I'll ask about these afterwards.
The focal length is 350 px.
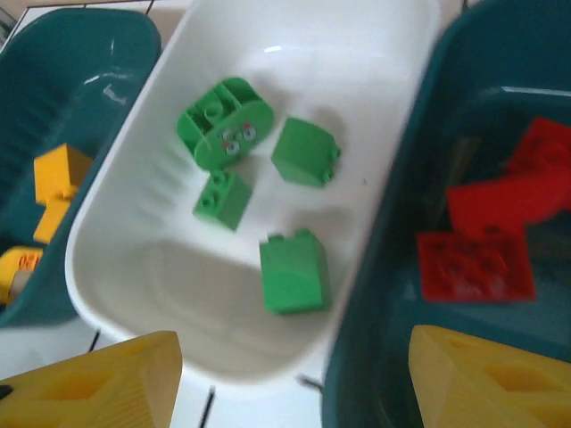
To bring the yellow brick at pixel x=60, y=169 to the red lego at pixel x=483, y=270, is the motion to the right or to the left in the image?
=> right
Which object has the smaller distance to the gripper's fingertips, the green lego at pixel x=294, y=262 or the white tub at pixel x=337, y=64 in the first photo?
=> the green lego
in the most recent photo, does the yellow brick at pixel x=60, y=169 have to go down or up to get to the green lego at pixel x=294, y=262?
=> down
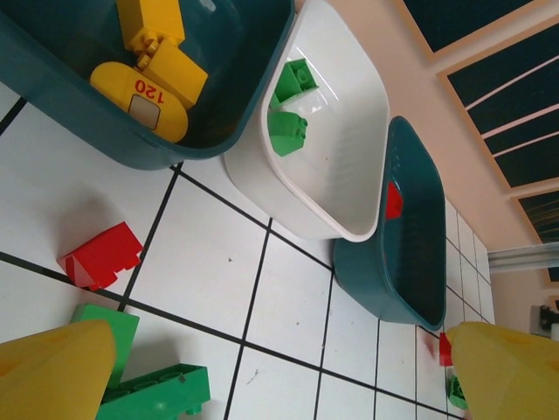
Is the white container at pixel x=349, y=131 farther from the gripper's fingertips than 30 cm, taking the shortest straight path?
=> yes
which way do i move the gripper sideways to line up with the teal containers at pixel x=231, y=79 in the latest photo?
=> left
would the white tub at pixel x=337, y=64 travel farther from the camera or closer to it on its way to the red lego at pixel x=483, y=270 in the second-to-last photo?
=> closer
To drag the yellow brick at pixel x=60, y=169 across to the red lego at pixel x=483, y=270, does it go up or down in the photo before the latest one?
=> down
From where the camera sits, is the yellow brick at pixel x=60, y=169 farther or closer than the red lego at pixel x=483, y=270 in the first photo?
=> farther
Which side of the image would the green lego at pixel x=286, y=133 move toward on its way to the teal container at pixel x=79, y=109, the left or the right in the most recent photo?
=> left
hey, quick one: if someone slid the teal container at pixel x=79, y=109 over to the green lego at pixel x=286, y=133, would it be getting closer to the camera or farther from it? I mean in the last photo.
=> farther
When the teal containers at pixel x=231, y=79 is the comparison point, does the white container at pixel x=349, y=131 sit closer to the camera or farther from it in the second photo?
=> farther
